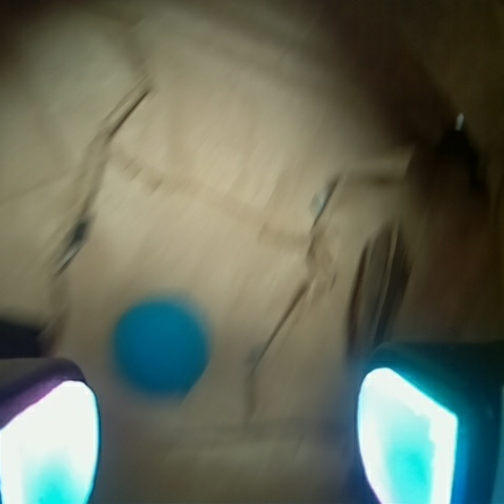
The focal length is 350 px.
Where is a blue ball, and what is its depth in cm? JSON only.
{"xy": [161, 341], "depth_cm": 16.4}
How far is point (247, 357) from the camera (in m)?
0.17
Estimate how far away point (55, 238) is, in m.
0.15
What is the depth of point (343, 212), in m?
0.17
